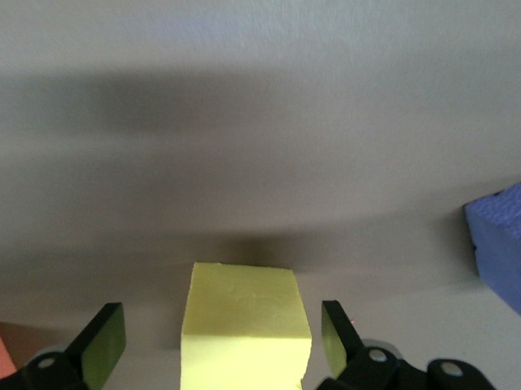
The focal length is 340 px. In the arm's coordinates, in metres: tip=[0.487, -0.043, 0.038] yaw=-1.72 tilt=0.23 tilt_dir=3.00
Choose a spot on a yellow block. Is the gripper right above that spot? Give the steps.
Yellow block: pixel (246, 334)
Going straight down, the gripper lands at: (226, 255)
Error right in the image ≈ 0.011 m
Error up in the image ≈ -0.008 m
Image right, in the arm's axes = (cos(yaw), sin(yaw)) = (cos(-1.72), sin(-1.72)) = (-0.149, -0.989)
Image up, in the arm's axes = (-sin(yaw), cos(yaw)) = (0.989, -0.149)
Move = error right × image right + error up × image up = 0.011 × (-0.149, -0.989) + (-0.008) × (0.989, -0.149) = (-0.010, -0.010) m
Goal = tip + move = (0.487, -0.043) + (-0.010, -0.010) = (0.477, -0.053) m
Distance to move = √((-0.010)² + (-0.010)²) = 0.014 m
Lined up (within 0.02 m)? 0.014 < 0.02, so yes
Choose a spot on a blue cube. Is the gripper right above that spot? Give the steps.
Blue cube: pixel (492, 216)
Going straight down, the gripper lands at: (226, 255)
Error right in the image ≈ 0.147 m
Error up in the image ≈ 0.032 m
Image right, in the arm's axes = (cos(yaw), sin(yaw)) = (cos(-1.72), sin(-1.72)) = (-0.149, -0.989)
Image up, in the arm's axes = (-sin(yaw), cos(yaw)) = (0.989, -0.149)
Move = error right × image right + error up × image up = 0.147 × (-0.149, -0.989) + 0.032 × (0.989, -0.149) = (0.010, -0.150) m
Goal = tip + move = (0.487, -0.043) + (0.010, -0.150) = (0.497, -0.193) m
Distance to move = √(0.010² + (-0.150)²) = 0.150 m
Lined up (within 0.02 m)? 0.150 ≥ 0.02, so no
